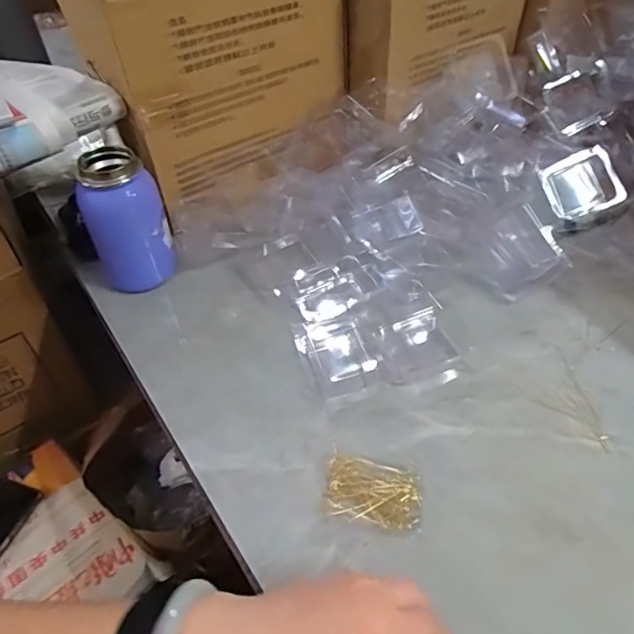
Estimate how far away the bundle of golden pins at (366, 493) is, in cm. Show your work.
Opposite edges: (325, 481), (421, 506)
True span ≈ 7.6 cm
Apparent span = √((421 - 325)² + (506 - 481)²) = 99 px
Focal length ≈ 510 px
Distance = focal length × true span / apparent span = 510 × 7.6 / 99 = 39.2 cm
